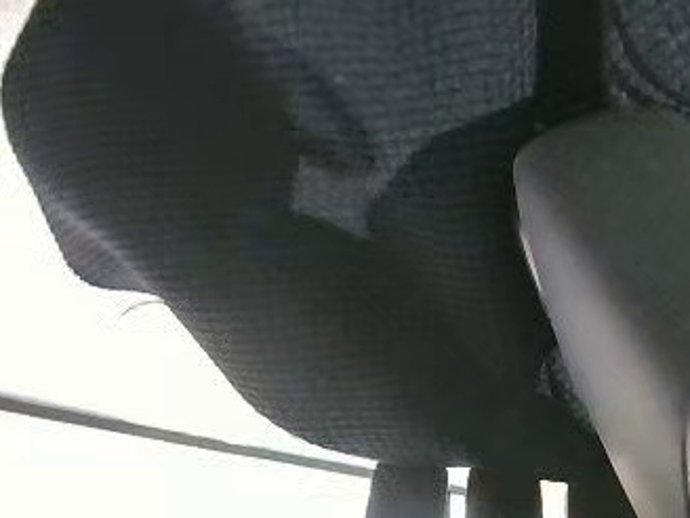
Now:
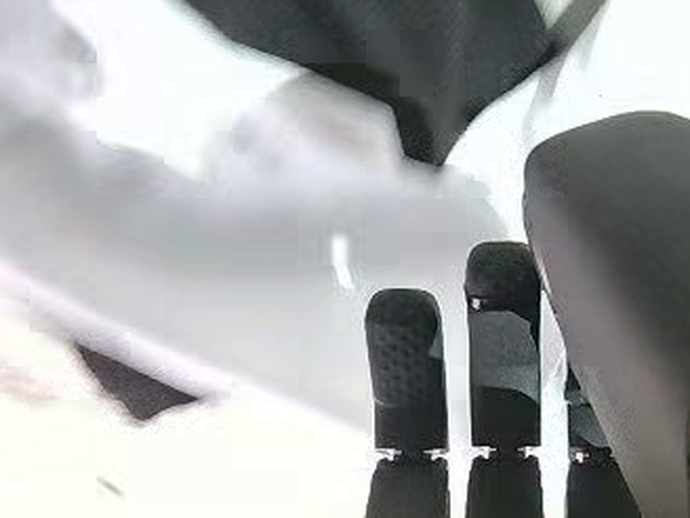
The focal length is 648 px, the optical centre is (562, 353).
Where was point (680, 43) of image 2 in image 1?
out of view
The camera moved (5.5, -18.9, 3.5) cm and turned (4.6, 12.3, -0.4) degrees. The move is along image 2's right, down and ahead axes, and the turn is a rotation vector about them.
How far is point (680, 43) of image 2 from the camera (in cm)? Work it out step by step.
In image 1: out of view, so can't triangulate
Estimated depth ≈ 16.4 cm
